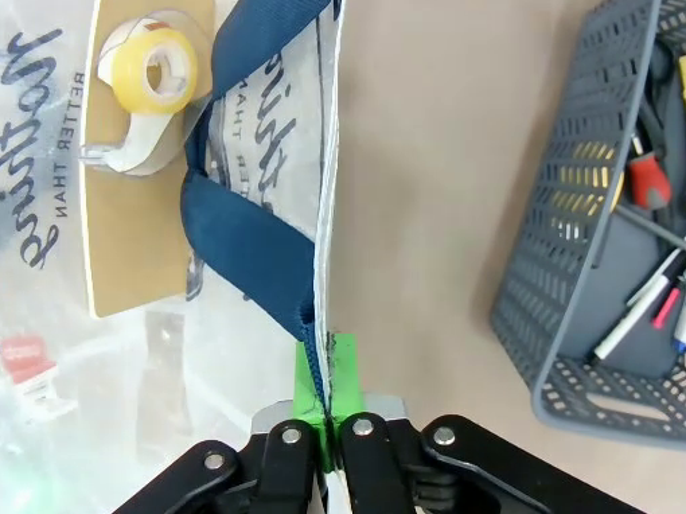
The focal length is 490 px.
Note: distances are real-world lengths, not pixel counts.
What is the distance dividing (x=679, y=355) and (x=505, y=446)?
1.325 feet

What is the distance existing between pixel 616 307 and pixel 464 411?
16.0 cm

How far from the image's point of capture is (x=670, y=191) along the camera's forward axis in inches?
12.69

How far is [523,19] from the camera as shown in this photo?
1.086ft

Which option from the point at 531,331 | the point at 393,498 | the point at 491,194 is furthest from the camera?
the point at 491,194

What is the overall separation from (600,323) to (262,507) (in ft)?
1.229

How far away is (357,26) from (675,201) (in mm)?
291

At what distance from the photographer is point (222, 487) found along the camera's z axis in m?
0.089

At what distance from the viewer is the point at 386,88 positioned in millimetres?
343

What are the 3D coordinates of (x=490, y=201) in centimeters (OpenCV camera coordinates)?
(11.3, -4.3, 35.9)

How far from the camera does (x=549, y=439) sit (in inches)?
15.80

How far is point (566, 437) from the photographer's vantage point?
402 mm

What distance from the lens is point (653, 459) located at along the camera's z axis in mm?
414

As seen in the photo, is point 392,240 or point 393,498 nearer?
point 393,498

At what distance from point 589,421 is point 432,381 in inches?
5.87

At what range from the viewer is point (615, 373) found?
1.207 feet

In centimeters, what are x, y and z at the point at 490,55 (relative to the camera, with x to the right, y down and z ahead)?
(11.2, -15.4, 33.8)

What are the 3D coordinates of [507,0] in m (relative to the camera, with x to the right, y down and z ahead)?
(0.128, -0.201, 0.328)

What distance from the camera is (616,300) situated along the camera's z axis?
0.368 m

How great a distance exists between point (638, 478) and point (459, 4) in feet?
1.636

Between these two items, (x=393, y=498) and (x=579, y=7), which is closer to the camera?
(x=393, y=498)

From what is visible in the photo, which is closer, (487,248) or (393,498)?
(393,498)

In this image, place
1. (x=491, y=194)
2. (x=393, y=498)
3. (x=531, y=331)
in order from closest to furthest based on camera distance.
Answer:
(x=393, y=498) < (x=531, y=331) < (x=491, y=194)
